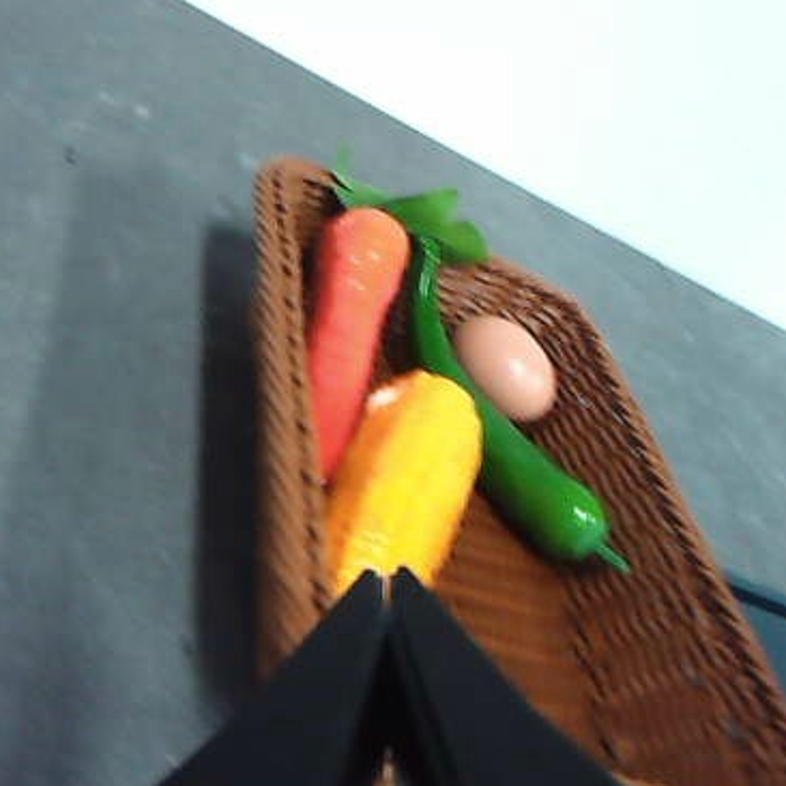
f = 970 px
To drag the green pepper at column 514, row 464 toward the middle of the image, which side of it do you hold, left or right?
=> Left
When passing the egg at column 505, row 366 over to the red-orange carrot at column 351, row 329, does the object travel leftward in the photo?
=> Yes
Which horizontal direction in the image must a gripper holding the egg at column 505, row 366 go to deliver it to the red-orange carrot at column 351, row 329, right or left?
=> Left
